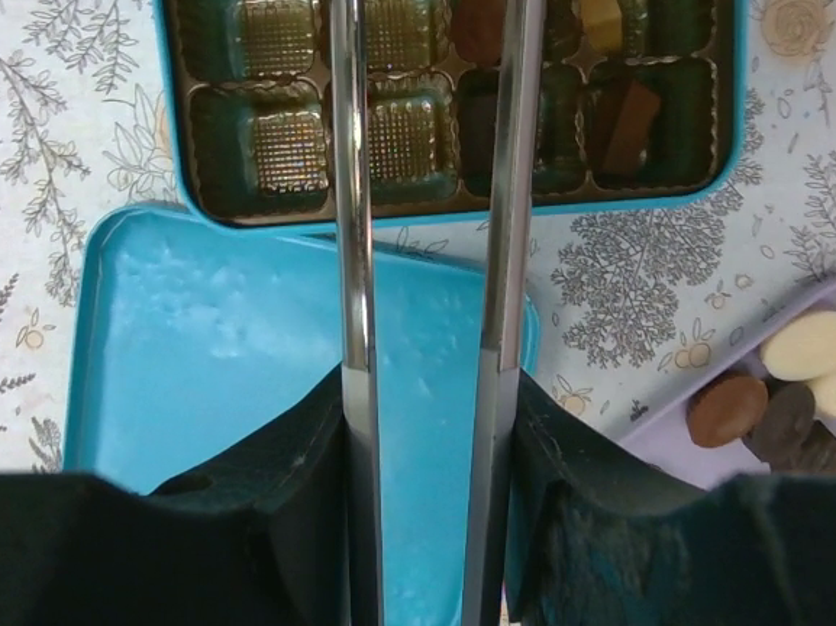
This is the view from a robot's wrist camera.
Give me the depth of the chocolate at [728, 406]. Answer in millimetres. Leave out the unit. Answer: 258
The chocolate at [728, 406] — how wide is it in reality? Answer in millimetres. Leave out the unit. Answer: 34
